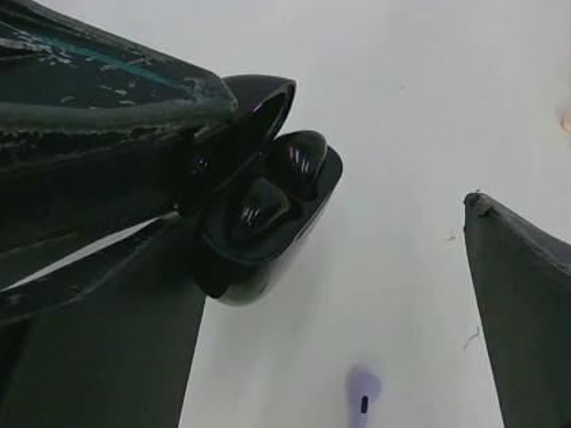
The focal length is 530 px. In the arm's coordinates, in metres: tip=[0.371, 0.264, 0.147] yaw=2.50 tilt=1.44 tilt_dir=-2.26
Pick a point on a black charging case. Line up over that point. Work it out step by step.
Black charging case: pixel (238, 273)
Spot straight below the gripper: (236, 309)
Gap right in the picture ≈ -0.030 m
Gap up in the picture ≈ -0.029 m (measured parallel to the ground, though from here the point appears above the landing spot)
Picture right, in the arm's axes = (cos(yaw), sin(yaw)) = (cos(2.50), sin(2.50)) = (-0.801, 0.598)
Picture up, in the arm's axes = (-sin(yaw), cos(yaw)) = (-0.598, -0.801)
Move = gap right × picture right + gap up × picture up = -0.030 × (-0.801, 0.598) + (-0.029) × (-0.598, -0.801) = (0.041, 0.005) m
New position = tip + move = (0.371, 0.264) + (0.041, 0.005) = (0.412, 0.269) m
Length of the move = √(0.041² + 0.005²) = 0.041 m
Already lined up (within 0.02 m)? 0.041 ≥ 0.02, so no
